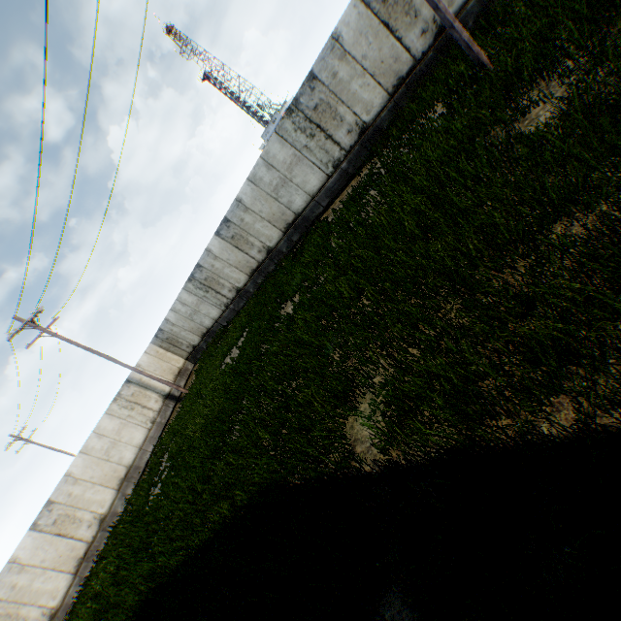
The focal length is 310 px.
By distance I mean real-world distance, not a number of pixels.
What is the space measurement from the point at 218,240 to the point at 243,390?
30.6 feet

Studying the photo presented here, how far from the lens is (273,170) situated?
1381 centimetres

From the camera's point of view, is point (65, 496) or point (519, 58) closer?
point (519, 58)

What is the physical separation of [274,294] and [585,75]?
10788mm

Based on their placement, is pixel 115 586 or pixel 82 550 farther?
pixel 82 550

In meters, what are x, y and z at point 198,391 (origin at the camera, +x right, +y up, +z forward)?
(-5.97, -4.32, 16.55)

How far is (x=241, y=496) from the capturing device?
595 cm

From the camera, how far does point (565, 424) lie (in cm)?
278

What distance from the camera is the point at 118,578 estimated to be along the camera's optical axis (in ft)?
34.9

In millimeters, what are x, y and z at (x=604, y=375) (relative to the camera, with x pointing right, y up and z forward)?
(2328, -518, 2455)

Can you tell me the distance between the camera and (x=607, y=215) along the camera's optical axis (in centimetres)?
323

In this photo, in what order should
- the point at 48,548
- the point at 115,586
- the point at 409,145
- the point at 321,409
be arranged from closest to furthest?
1. the point at 321,409
2. the point at 409,145
3. the point at 115,586
4. the point at 48,548

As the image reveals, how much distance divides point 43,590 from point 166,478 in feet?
30.1

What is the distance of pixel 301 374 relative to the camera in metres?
7.11

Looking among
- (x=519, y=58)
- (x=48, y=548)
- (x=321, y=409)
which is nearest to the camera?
(x=321, y=409)

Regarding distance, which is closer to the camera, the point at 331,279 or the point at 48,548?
the point at 331,279

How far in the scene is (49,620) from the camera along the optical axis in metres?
13.9

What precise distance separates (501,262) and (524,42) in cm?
524

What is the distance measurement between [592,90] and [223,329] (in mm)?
19468

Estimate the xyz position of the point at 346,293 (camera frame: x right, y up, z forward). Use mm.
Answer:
(843, 393, 7195)

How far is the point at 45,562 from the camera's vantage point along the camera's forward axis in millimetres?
14711

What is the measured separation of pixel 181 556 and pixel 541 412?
27.0 feet

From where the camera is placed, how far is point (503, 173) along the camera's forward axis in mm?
5020
